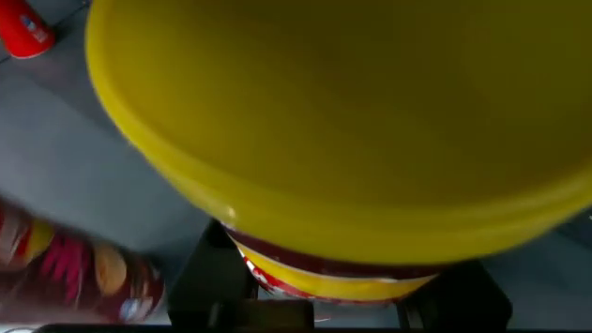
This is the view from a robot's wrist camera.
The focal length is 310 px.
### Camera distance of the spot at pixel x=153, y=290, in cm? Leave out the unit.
25.9

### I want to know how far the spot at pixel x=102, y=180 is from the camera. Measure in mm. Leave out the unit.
339

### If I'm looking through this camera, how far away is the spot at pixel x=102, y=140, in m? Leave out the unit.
0.368

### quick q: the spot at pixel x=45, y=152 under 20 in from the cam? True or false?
true

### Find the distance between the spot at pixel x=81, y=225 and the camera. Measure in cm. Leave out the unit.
31.2

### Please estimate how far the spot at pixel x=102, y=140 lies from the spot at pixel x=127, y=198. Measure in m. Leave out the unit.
0.095

